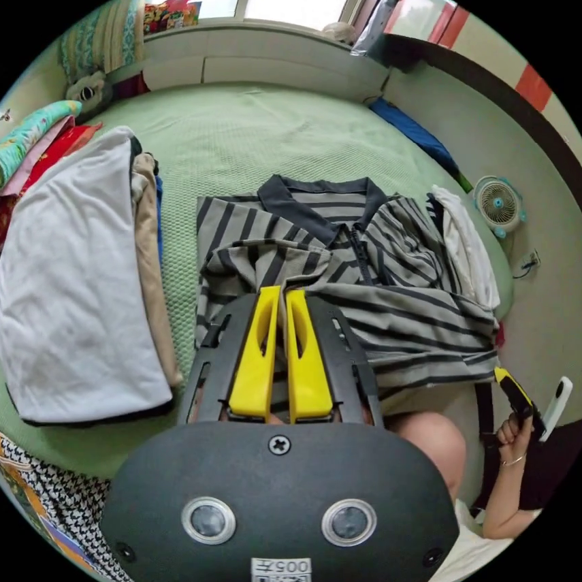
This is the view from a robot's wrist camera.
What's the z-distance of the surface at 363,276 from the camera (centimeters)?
27.0 cm.
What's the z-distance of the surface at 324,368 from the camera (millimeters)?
75 mm.
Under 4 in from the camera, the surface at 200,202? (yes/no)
No.
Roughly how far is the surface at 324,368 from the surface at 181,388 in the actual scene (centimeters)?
17.7 cm.
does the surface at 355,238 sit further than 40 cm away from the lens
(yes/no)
No.
